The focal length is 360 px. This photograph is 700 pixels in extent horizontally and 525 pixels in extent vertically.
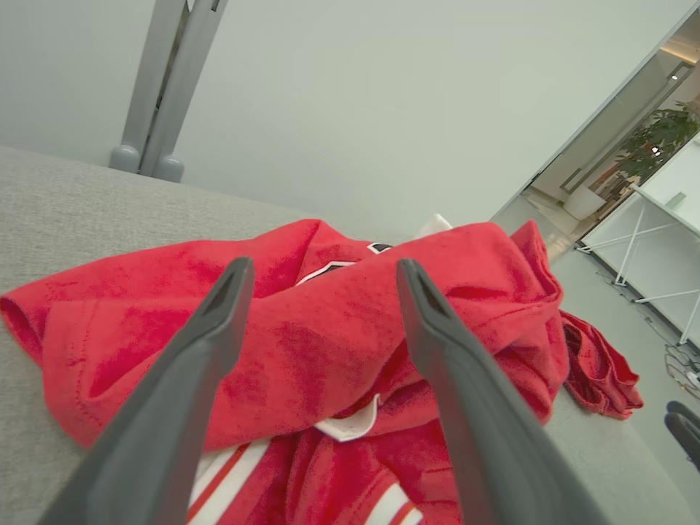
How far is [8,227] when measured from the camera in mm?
183

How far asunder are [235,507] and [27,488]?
0.081 meters

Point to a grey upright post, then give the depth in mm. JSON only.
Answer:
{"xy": [172, 90], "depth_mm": 476}

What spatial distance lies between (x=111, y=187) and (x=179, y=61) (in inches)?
11.46

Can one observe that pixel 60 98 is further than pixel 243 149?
No

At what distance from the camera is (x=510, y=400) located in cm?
6.6

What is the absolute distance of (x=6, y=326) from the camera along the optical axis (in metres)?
0.147

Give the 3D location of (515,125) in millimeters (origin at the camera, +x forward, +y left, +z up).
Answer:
(827, -375, 312)

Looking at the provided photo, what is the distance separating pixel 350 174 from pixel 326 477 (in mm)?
631

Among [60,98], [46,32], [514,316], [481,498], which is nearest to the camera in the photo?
[481,498]

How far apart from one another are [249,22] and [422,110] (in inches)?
14.34

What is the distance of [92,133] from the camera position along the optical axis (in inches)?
18.12

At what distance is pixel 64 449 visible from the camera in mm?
131

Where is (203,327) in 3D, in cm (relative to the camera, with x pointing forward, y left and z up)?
(7.5, 3.2, -1.4)

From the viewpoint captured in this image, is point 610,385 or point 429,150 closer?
point 610,385

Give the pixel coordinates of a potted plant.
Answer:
(652,149)

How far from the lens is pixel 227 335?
78mm

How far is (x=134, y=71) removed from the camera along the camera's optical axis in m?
0.433

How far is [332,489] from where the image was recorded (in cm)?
16.1
